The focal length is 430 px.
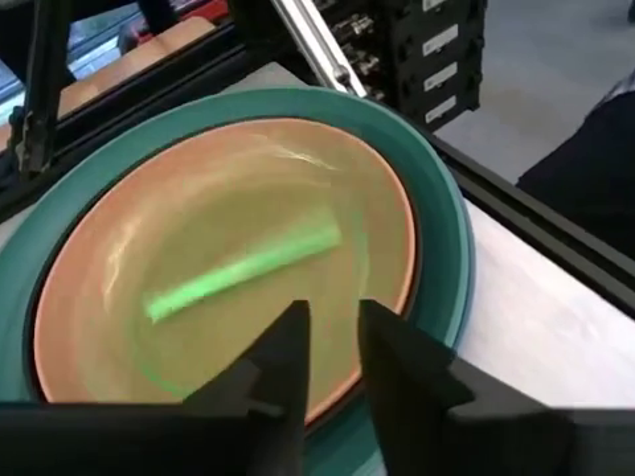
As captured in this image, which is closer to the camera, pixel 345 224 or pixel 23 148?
pixel 345 224

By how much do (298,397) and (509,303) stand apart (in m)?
0.156

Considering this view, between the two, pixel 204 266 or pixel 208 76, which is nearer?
pixel 204 266

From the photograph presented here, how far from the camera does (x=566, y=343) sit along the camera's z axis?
0.596 ft

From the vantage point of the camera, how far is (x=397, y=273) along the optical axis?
183 millimetres

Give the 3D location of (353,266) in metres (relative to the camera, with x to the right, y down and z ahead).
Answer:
(0.017, 0.014, 0.209)

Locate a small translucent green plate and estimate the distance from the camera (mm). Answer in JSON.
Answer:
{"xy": [242, 270], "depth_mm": 224}

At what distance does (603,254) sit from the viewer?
7.67 inches

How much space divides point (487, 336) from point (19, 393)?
0.699 feet

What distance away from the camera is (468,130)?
1.302m

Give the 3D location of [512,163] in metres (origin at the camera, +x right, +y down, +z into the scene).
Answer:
(0.524, -0.201, 1.185)

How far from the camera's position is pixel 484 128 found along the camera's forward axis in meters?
1.290

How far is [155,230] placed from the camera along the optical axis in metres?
0.244

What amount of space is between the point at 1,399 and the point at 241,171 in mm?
163

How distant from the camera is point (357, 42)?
0.406 m

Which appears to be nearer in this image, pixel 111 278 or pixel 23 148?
pixel 111 278

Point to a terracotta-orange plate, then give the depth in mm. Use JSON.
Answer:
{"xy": [117, 251], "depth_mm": 235}

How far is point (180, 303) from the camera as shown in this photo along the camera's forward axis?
222mm

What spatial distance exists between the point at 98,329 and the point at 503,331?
19.4cm
